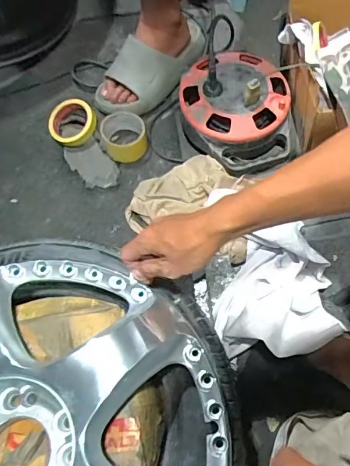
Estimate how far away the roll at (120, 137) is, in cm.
81.0
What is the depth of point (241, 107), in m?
0.714
